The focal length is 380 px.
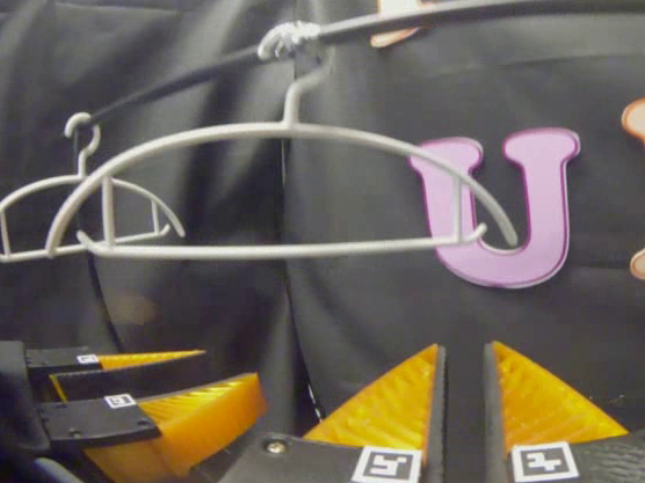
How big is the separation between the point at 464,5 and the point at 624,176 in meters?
0.399

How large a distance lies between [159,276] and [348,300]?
0.395 meters

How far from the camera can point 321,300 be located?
2.707ft

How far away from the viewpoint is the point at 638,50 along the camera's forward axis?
12.44 inches

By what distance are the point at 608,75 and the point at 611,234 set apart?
0.919ft

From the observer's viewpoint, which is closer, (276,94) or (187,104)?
(187,104)

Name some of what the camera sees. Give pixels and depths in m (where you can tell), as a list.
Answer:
- rail (552, 9): 0.161 m
- small hanger (65, 214)
- big hanger (274, 185)

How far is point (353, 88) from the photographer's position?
0.722 meters

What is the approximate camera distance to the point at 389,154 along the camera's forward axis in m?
0.671

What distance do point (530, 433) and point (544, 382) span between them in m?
0.030

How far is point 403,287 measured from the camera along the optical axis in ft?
2.260

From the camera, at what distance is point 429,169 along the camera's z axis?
62.5cm

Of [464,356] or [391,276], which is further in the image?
[391,276]

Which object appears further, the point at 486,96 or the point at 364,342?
the point at 364,342

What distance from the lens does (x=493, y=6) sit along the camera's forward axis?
0.176 meters

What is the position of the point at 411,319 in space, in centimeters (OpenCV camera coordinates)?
(16.2, 17.2, 68.6)

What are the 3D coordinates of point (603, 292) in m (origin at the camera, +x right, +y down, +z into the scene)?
(0.418, 0.107, 0.443)

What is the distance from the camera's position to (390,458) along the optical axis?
7.0 cm
